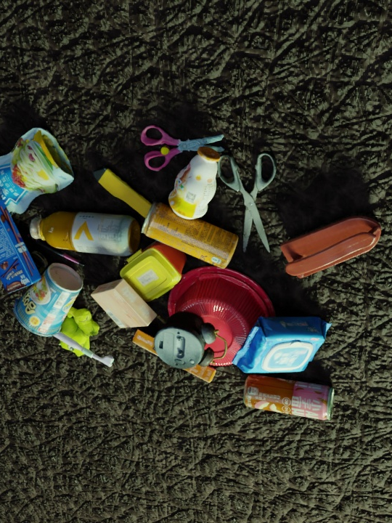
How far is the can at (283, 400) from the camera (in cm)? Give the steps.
Edges: (244, 389), (332, 403)
Actual size across the line of sight ≈ 15.4 cm
Apparent size = √((332 − 244)² + (403 − 389)²) = 89 px
Focal length ≈ 670 px
Depth = focal length × actual size / apparent size = 670 × 15.4 / 89 = 115.9 cm
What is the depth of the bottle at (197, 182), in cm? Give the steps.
Edges: (212, 148), (180, 217)
Actual size across the line of sight ≈ 11.4 cm
Apparent size = √((212 − 180)² + (217 − 148)²) = 76 px
Depth = focal length × actual size / apparent size = 670 × 11.4 / 76 = 100.5 cm
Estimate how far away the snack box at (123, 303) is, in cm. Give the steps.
Edges: (104, 283), (143, 326)
Actual size across the line of sight ≈ 10.0 cm
Apparent size = √((143 − 104)² + (326 − 283)²) = 58 px
Depth = focal length × actual size / apparent size = 670 × 10.0 / 58 = 115.5 cm
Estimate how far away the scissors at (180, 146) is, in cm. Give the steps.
Edges: (143, 129), (221, 140)
Actual size across the line of sight ≈ 11.9 cm
Apparent size = √((221 − 143)² + (140 − 129)²) = 79 px
Depth = focal length × actual size / apparent size = 670 × 11.9 / 79 = 100.9 cm
